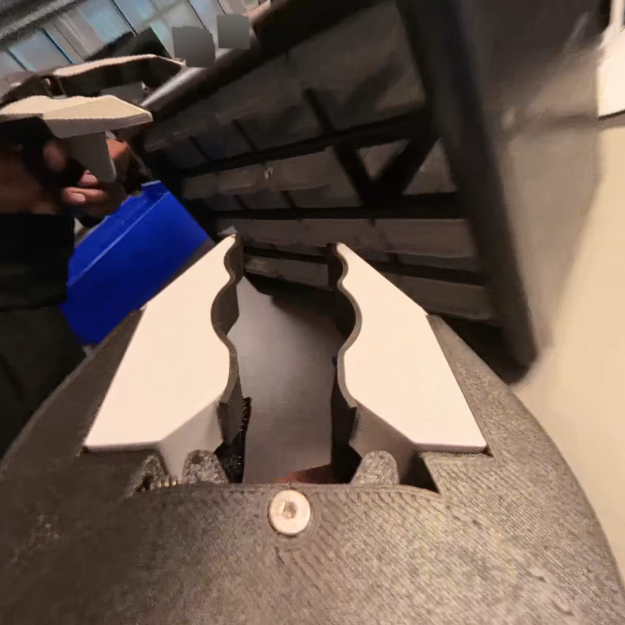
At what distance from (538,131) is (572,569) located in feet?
0.495

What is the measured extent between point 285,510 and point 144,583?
0.020 m

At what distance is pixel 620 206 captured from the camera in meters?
0.247

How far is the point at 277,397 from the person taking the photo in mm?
290

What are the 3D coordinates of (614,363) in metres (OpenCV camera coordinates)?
(0.155, 0.024, 0.195)

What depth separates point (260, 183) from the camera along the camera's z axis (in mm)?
218

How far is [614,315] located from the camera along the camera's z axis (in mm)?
208

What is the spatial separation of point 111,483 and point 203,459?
0.59 inches

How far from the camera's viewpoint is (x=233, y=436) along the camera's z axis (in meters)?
0.079

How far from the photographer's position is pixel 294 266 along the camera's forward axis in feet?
0.978

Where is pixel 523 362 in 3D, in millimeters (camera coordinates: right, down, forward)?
(117, 26, 208)

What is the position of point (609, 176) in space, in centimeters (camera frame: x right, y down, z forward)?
(22.1, -10.5, 26.6)

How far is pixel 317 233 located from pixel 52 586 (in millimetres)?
215

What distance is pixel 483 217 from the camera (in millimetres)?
138

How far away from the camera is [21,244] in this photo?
27.2cm

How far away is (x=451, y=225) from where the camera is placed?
0.160 m

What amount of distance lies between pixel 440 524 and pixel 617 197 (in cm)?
30.1

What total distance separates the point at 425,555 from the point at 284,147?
0.600ft
